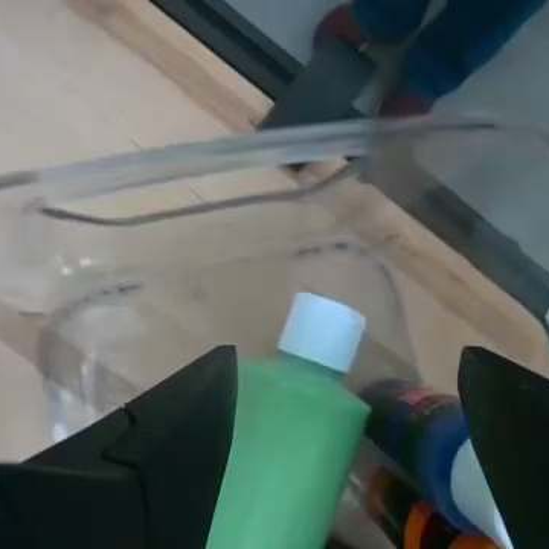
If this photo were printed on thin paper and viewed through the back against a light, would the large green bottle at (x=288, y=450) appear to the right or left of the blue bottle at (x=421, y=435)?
Right.
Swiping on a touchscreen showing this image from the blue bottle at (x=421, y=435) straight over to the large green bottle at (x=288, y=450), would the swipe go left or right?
Left.
